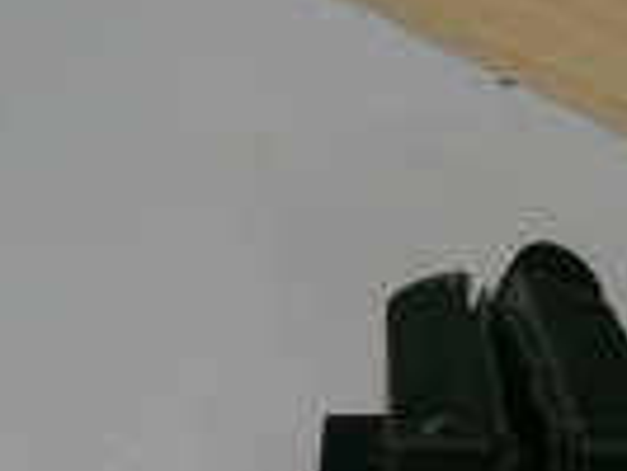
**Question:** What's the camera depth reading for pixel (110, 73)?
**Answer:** approximately 29.0 cm

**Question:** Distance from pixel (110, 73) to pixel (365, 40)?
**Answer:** approximately 7.1 cm

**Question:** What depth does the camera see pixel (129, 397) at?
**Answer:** approximately 21.7 cm

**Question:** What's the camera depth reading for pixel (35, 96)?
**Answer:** approximately 28.9 cm

